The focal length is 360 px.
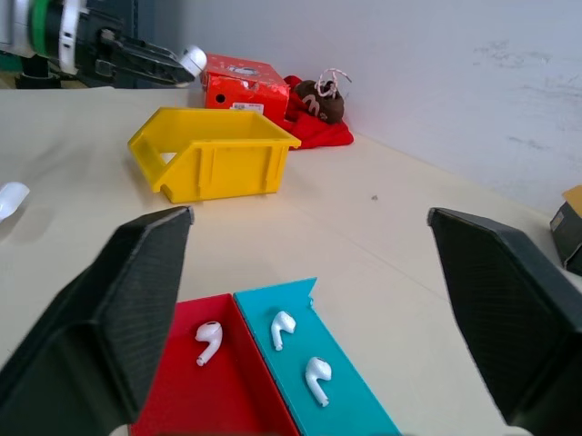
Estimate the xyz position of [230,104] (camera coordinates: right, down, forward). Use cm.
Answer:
(-10.6, -21.6, 68.9)

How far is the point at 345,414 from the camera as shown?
0.219m

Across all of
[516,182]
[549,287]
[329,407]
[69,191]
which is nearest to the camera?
[549,287]

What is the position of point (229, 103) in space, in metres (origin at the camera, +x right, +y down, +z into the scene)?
(-0.107, -0.218, 0.686)

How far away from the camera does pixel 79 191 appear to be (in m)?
0.412

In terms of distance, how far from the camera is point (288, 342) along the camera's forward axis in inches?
10.22

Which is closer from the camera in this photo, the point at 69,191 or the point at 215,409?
the point at 215,409

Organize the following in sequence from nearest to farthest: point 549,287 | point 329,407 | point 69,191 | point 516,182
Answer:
point 549,287, point 329,407, point 69,191, point 516,182

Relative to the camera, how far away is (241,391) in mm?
243

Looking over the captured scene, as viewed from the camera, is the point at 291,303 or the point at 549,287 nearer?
the point at 549,287

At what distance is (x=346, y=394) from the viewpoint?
0.232 metres

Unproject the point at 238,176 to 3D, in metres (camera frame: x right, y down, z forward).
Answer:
(-0.060, -0.052, 0.462)

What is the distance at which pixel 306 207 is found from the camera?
50.6cm

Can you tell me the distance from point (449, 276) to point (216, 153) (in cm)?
36.3

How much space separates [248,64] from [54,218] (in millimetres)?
565

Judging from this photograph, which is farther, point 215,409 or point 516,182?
point 516,182

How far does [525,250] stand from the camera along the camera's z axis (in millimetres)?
68

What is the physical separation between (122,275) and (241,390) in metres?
0.211

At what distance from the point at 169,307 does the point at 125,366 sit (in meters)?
0.021

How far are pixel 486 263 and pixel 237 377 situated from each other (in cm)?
21.9

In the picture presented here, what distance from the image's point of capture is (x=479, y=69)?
2.221 feet

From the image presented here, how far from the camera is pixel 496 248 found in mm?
71

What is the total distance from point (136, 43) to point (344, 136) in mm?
512
